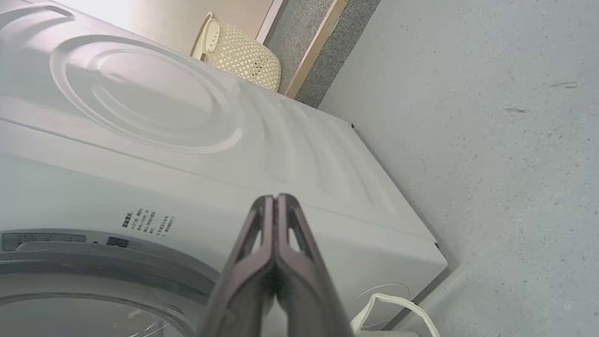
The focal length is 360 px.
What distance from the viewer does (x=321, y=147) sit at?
1.734 ft

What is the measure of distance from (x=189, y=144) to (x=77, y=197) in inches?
4.80

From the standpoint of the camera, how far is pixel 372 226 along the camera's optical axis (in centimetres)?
42.3

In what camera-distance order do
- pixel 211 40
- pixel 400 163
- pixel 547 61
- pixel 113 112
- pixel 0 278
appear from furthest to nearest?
pixel 211 40
pixel 400 163
pixel 547 61
pixel 113 112
pixel 0 278

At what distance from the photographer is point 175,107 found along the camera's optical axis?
41.4cm

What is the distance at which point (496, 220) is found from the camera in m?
0.439

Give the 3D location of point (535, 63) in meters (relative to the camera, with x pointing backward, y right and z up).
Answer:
(-0.446, 0.287, 0.128)

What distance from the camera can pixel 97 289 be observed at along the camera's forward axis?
0.978 feet

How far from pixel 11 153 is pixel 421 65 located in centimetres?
57.3

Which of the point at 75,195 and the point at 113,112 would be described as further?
the point at 113,112

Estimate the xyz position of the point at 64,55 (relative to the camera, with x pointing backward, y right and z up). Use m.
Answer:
(-0.383, -0.264, 0.127)

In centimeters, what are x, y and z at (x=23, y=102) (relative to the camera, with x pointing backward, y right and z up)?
(-29.5, -24.0, 5.8)

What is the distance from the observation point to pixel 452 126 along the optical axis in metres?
0.525

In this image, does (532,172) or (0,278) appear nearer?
(0,278)

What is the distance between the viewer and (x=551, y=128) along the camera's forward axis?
1.357 ft

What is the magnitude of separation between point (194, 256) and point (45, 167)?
0.475 ft

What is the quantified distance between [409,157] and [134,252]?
0.425 meters

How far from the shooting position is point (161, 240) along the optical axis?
1.031 ft

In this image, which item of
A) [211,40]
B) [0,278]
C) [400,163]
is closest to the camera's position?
[0,278]

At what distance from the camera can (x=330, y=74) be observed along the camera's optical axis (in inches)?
31.93

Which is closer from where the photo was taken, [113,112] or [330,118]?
[113,112]

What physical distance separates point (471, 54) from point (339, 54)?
12.82 inches

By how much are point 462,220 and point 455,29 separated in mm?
299
